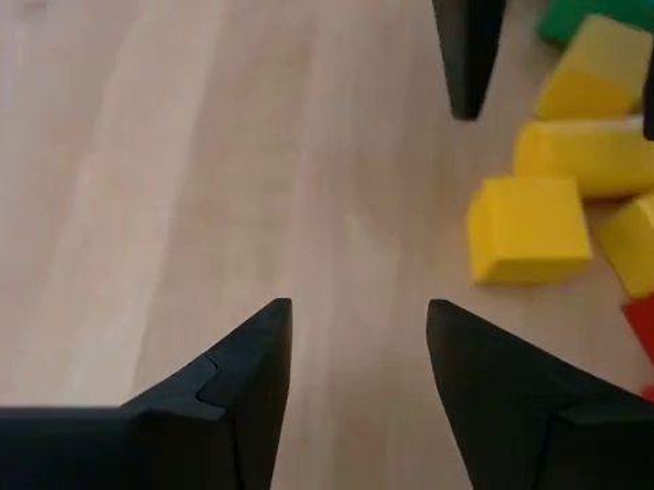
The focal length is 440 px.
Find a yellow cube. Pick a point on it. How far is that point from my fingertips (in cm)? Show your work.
Where the fingertips would meet: at (359, 326), depth ~ 11.0 cm
Yellow cube: at (525, 219), depth ~ 14.6 cm
Forward = object depth - fingertip depth = 14.6 - 11.0 = 3.6 cm
Right of the fingertips ~ 5.9 cm
Down from the fingertips ~ -2.9 cm
Straight-line distance = sqrt(forward**2 + right**2 + down**2) = sqrt(3.6**2 + 5.9**2 + (-2.9)**2) = 7.5 cm
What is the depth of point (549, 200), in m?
0.147
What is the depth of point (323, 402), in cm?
15.5
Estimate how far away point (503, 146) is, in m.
0.187
